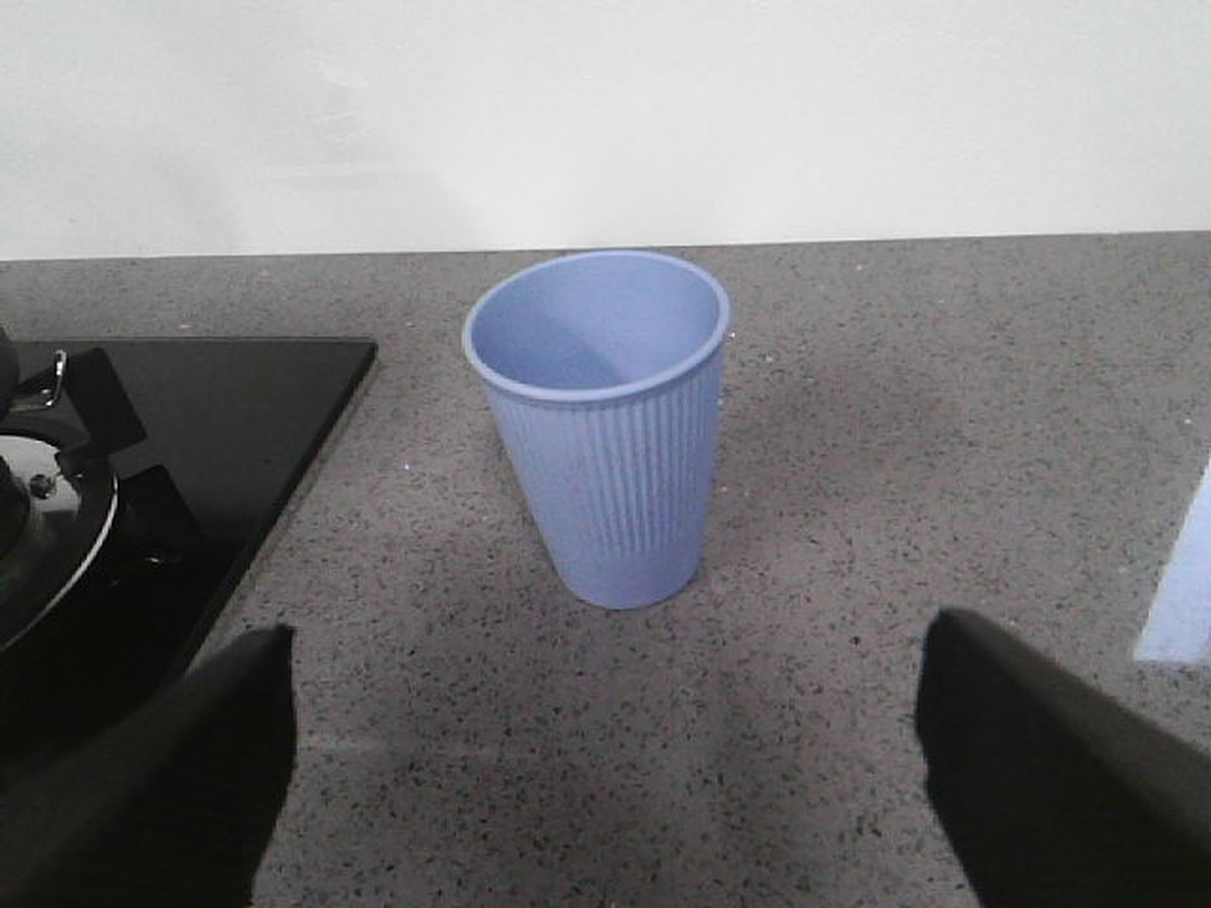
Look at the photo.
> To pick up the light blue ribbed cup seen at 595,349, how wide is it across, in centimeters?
6.9 cm
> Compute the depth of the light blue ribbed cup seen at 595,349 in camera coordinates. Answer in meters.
0.325 m
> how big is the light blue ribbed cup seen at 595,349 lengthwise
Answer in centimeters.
11.7 cm
